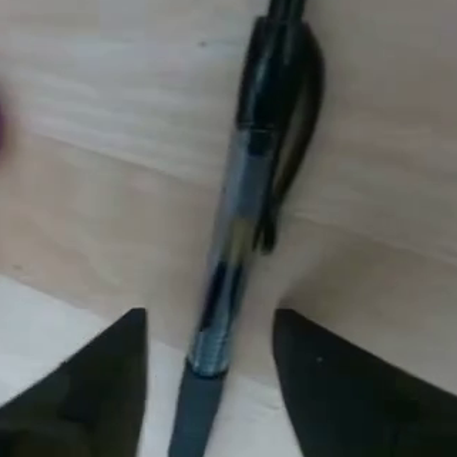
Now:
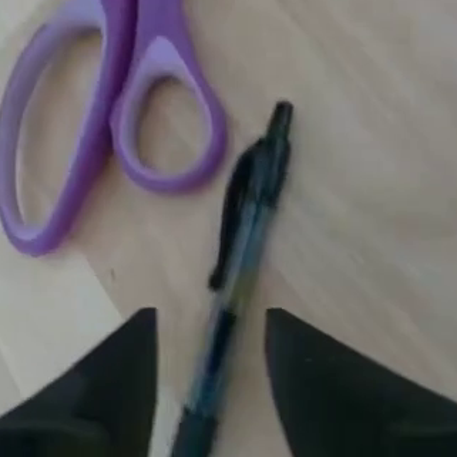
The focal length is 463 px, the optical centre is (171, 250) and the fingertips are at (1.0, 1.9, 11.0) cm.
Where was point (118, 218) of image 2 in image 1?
out of view
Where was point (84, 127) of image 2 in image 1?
out of view
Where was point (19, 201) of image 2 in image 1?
out of view
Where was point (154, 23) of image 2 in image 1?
out of view
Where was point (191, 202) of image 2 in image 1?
[12, 156]
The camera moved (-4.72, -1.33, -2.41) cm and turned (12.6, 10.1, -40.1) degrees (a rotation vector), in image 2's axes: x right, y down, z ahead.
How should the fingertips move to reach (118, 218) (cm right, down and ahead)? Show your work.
Match in image 1: out of view, so can't triangulate
Depth ≈ 14.2 cm
Right of the camera = (x − centre x) × depth ÷ focal length = (118 − 171) × 14.2 ÷ 463 = -1.6 cm
Down from the camera = (y − centre y) × depth ÷ focal length = (218 − 250) × 14.2 ÷ 463 = -1.0 cm
Offset = (right, down, depth) − fingertips = (-1.6, -1.0, 14.2) − (1.0, 1.9, 11.0) = (-2.6, -2.9, 3.2) cm
Between the fingers? no
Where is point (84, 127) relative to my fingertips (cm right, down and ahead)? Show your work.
Match in image 1: out of view, so can't triangulate
Depth ≈ 14.2 cm
Right of the camera = (x − centre x) × depth ÷ focal length = (84 − 171) × 14.2 ÷ 463 = -2.7 cm
Down from the camera = (y − centre y) × depth ÷ focal length = (127 − 250) × 14.2 ÷ 463 = -3.8 cm
Offset = (right, down, depth) − fingertips = (-2.7, -3.8, 14.2) − (1.0, 1.9, 11.0) = (-3.7, -5.7, 3.2) cm
Between the fingers? no
